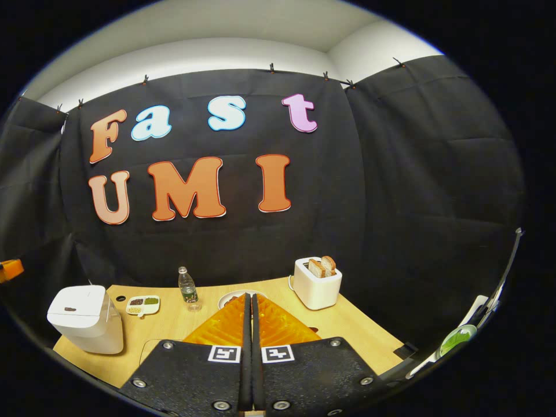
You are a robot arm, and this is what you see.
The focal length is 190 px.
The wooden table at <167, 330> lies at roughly 42.9 cm from the camera.
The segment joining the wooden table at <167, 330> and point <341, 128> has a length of 139.3 cm.
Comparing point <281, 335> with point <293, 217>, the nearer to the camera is point <281, 335>.
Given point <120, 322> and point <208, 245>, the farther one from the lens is point <208, 245>.
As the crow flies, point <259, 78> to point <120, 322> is 148.1 cm.
